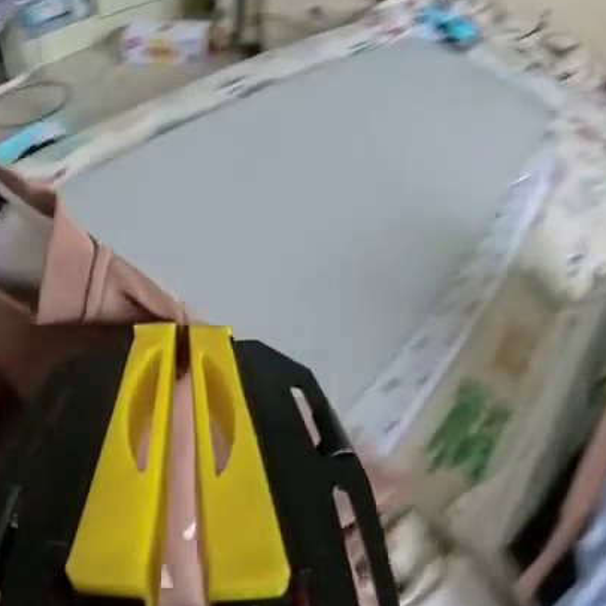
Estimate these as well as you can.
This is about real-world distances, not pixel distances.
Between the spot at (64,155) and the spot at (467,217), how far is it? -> Approx. 66.1 cm.
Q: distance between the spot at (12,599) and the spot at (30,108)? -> Approx. 217.0 cm.
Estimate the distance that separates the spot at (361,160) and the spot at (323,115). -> Approx. 14.6 cm.
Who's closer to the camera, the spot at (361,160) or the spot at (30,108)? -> The spot at (361,160).
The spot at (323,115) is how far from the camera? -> Approx. 77.6 cm.
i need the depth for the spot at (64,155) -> Approx. 59.0 cm.
